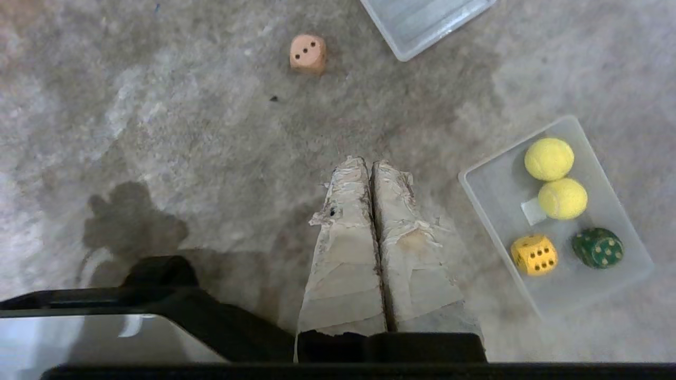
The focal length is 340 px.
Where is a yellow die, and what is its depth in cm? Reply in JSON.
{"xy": [533, 255], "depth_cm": 52.5}
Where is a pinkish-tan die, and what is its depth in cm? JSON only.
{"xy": [307, 52], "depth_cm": 51.9}
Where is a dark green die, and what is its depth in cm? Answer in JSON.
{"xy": [597, 248], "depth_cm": 51.4}
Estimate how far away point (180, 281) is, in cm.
55.1
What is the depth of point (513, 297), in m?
0.58
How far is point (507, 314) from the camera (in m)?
0.59
